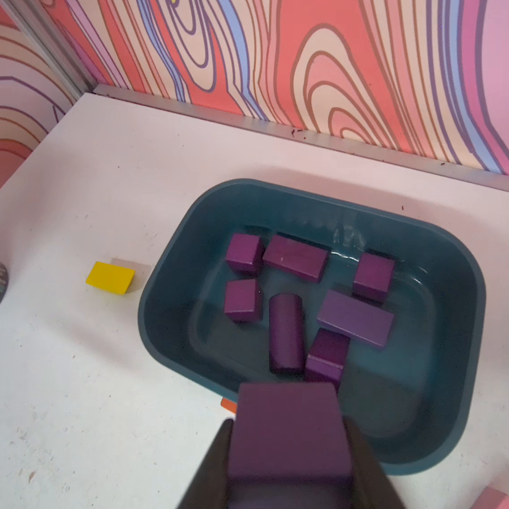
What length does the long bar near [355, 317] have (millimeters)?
60

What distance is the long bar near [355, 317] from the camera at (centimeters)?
26.3

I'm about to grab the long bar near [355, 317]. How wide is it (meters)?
0.031

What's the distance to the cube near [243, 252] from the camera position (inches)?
11.5

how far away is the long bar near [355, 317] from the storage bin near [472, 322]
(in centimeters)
8.9

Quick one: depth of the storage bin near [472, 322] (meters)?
0.202

